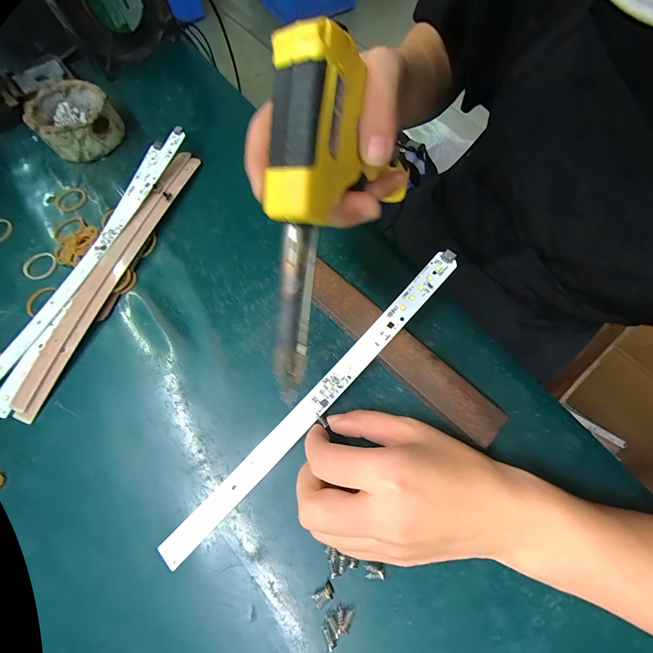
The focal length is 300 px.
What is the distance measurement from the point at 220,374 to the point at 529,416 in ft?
0.761

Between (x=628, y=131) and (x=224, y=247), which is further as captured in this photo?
(x=224, y=247)

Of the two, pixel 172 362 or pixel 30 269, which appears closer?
pixel 172 362

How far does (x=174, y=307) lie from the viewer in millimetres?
265

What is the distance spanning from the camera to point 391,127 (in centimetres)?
15.8

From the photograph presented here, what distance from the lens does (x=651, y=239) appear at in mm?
173

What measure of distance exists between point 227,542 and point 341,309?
177 mm

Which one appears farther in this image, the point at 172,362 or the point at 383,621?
the point at 172,362

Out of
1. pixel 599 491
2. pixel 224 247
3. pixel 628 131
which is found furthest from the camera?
pixel 224 247

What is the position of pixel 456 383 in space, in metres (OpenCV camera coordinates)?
(0.091, 0.040, 0.211)

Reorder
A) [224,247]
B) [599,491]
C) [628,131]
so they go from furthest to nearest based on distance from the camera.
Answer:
[224,247]
[599,491]
[628,131]

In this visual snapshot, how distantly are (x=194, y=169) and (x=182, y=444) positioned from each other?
280 mm

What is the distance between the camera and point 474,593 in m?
0.180

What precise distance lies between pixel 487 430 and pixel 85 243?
15.01 inches

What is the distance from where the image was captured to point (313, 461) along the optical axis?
0.170 metres

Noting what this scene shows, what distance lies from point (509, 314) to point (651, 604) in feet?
0.862

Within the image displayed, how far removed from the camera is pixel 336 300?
0.779 feet

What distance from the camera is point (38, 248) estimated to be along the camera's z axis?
301mm

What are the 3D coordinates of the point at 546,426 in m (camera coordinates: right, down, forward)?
(0.155, 0.070, 0.211)

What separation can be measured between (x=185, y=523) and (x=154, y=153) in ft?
1.145

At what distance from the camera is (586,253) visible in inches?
8.25

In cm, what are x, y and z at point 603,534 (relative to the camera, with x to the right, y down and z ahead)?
(13.9, 10.4, 15.1)

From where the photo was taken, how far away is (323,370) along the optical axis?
0.776ft
